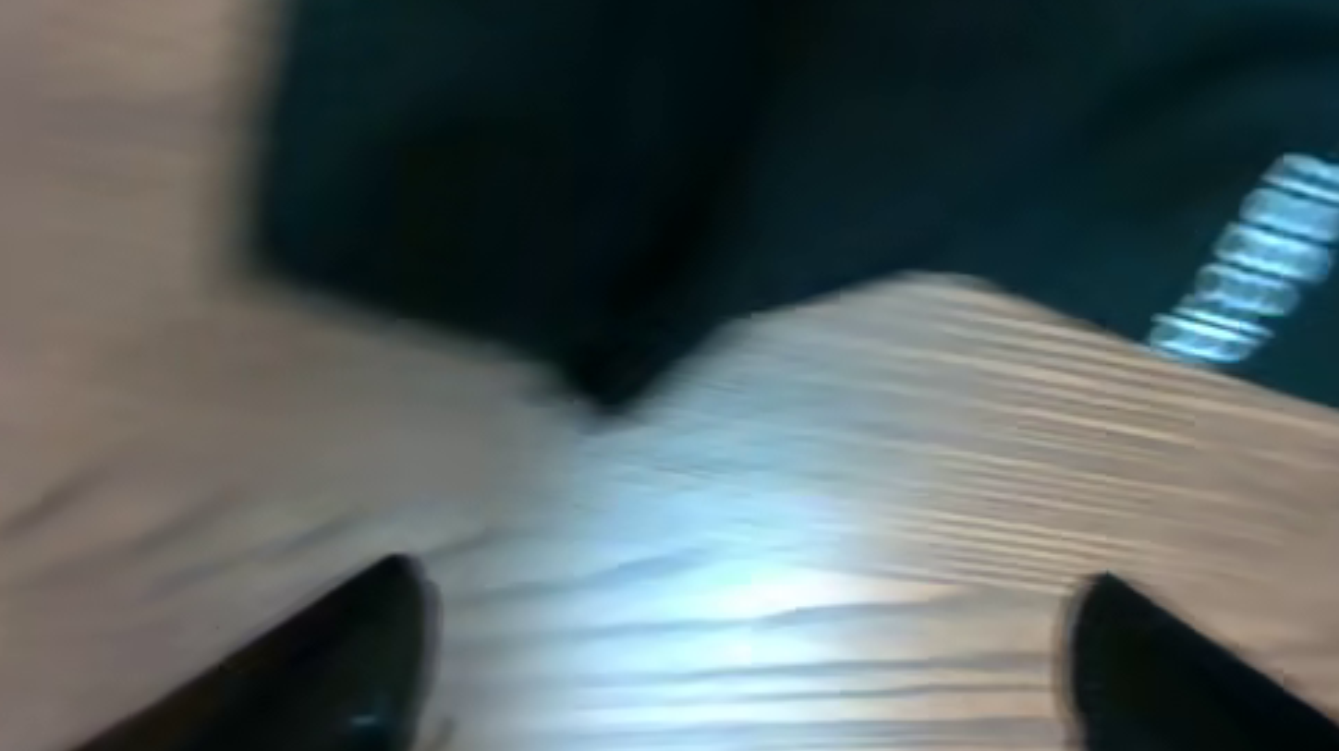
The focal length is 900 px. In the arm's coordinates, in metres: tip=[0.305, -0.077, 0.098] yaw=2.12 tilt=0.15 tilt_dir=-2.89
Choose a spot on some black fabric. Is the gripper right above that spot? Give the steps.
Black fabric: pixel (755, 45)
Going straight down, the gripper lands at: (728, 296)
Offset right in the image ≈ 0.005 m
Offset up in the image ≈ 0.053 m
Image right, in the arm's axes = (cos(yaw), sin(yaw)) = (cos(2.12), sin(2.12)) = (-0.522, 0.853)
Image up, in the arm's axes = (-sin(yaw), cos(yaw)) = (-0.853, -0.522)
Move = offset right * image right + offset up * image up = 0.005 * (-0.522, 0.853) + 0.053 * (-0.853, -0.522) = (-0.048, -0.023) m
Goal = tip + move = (0.305, -0.077) + (-0.048, -0.023) = (0.257, -0.100) m
Distance to move = sqrt((-0.048)^2 + (-0.023)^2) = 0.053 m
Lined up (within 0.02 m)? 0.053 >= 0.02, so no
